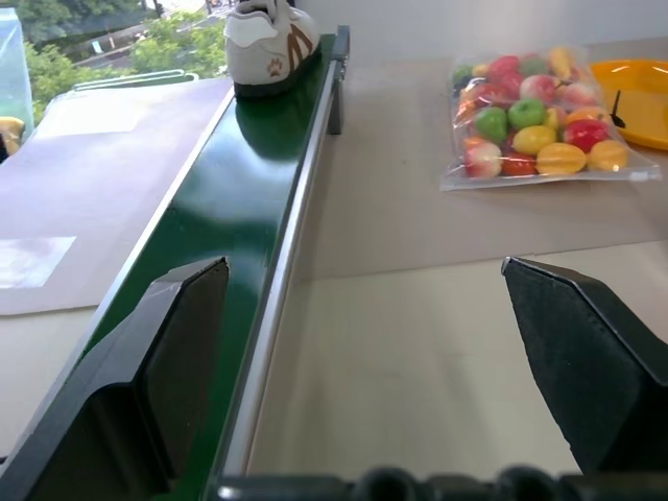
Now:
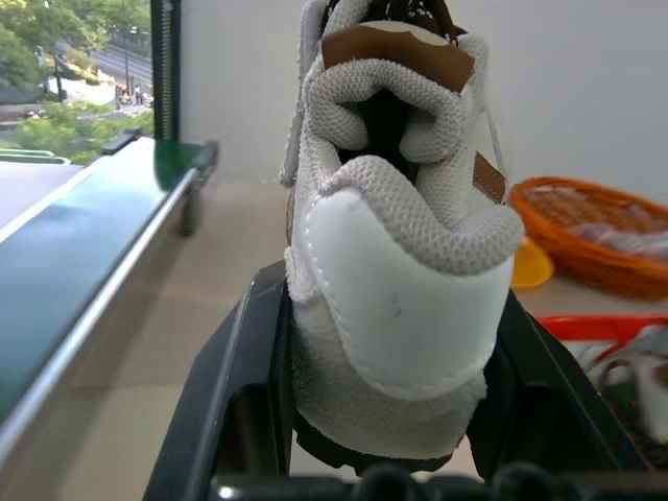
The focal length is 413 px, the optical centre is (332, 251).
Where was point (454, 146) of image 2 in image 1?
moved
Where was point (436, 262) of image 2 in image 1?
out of view
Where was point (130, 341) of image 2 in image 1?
[319, 242]
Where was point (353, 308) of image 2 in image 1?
out of view
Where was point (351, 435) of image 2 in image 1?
out of view
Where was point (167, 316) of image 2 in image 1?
[342, 216]
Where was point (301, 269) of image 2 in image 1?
moved
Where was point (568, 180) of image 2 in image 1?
out of view
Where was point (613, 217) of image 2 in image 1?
out of view
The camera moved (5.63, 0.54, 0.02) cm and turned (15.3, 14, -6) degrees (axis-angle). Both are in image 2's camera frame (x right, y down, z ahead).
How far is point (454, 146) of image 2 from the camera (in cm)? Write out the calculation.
Same point in image 1: it moved, so can't triangulate
Depth ≈ 6.7 cm
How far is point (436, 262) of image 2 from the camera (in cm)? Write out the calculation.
Same point in image 1: out of view, so can't triangulate
Depth ≈ 5.7 cm
